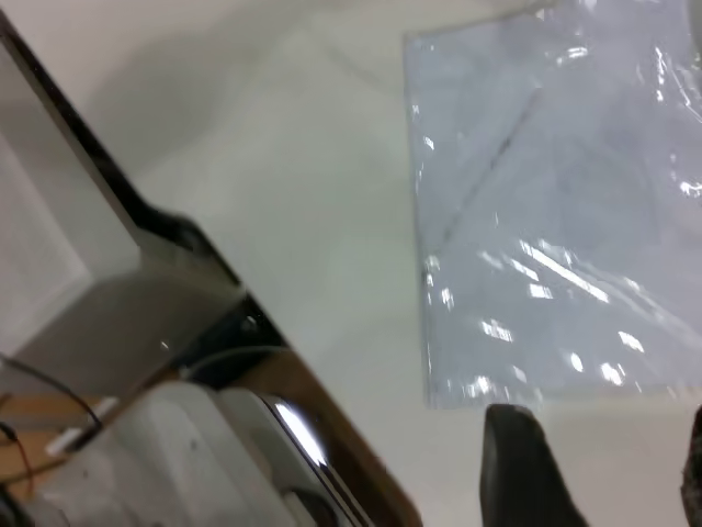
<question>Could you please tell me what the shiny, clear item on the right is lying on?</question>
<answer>A white surface</answer>
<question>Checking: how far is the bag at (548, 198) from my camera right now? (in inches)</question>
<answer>About 19.4 inches</answer>
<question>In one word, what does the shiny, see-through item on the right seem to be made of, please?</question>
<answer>Plastic</answer>
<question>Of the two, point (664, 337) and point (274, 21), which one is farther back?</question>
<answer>Point (274, 21)</answer>
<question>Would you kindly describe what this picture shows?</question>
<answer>A shiny, clear plastic bag or sheet lies on a pale surface, with dark gripper fingers at the bottom edge and some grey and white equipment with cables at the lower left.</answer>
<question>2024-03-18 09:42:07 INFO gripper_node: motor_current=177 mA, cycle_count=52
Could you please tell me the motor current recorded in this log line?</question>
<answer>The recorded motor current is 177 mA.</answer>
